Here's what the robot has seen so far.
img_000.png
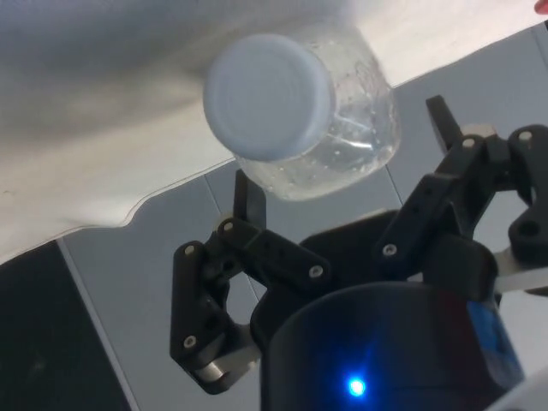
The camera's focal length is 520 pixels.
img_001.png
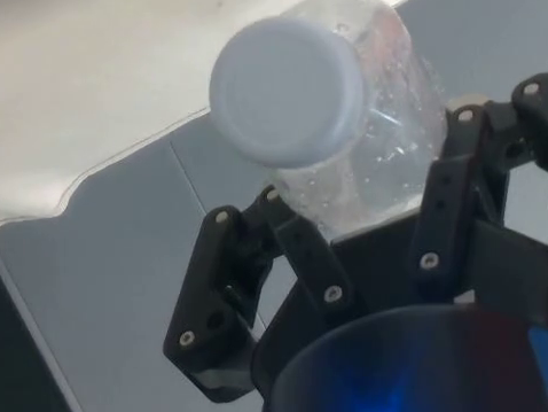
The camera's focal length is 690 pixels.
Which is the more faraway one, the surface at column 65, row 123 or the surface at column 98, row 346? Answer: surface at column 98, row 346
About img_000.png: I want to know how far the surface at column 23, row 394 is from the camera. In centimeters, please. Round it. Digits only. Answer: 101
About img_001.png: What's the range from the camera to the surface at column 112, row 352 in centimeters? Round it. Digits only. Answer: 126
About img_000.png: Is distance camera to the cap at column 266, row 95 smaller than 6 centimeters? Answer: Nope
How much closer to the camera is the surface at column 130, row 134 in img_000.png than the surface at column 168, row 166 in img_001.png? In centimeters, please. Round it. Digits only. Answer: 95
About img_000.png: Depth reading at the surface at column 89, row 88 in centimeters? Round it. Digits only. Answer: 17
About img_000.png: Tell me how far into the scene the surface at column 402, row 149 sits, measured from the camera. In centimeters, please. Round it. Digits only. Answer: 111
